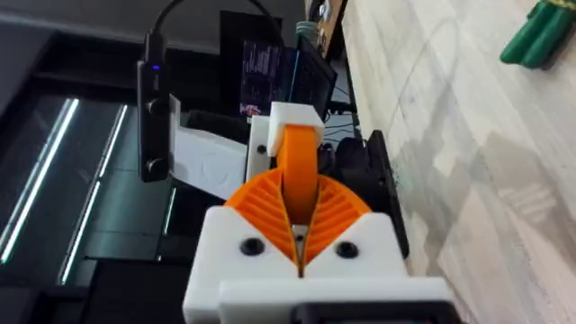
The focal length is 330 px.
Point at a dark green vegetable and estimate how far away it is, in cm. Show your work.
Location: (540, 36)
Edges: (525, 21), (560, 46)
Size in pixels = sqrt((560 - 525)^2 + (46 - 21)^2) = 43 px
Physical size: about 2.8 cm
Distance = focal length * physical size / size in pixels = 330 * 2.8 / 43 = 21.5 cm
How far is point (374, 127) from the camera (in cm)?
53.0
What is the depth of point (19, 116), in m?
2.851
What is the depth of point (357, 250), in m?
0.121
